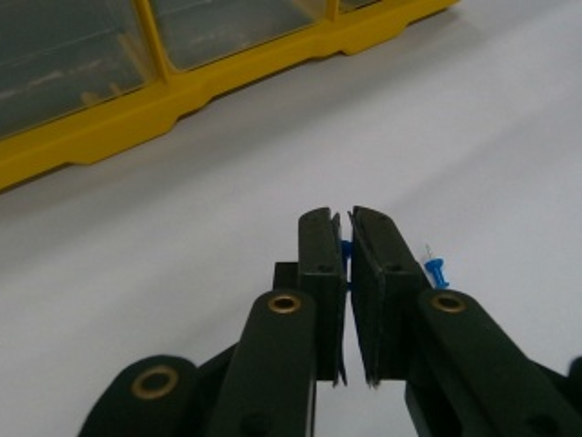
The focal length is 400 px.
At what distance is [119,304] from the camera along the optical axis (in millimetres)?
175

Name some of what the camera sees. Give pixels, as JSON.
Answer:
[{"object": "blue pin", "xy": [346, 248]}]

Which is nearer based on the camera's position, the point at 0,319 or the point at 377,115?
the point at 0,319

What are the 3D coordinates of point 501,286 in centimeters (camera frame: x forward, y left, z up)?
(18.2, -9.9, -3.2)

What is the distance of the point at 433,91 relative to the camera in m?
0.262

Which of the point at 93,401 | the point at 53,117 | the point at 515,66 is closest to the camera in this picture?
the point at 93,401

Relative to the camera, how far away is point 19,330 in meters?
0.168

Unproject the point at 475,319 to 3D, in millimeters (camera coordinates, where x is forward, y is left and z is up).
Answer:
(65, -31, -17)

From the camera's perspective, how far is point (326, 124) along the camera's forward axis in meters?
0.242

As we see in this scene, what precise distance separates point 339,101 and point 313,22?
0.182 feet

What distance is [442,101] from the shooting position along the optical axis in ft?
0.844

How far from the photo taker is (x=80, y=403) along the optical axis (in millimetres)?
152

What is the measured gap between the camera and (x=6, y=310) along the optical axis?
173mm

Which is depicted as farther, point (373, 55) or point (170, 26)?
point (373, 55)

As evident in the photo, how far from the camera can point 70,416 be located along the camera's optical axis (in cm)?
15.0

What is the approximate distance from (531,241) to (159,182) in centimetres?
19.7

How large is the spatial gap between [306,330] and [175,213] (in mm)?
153

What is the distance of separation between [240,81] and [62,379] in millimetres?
183
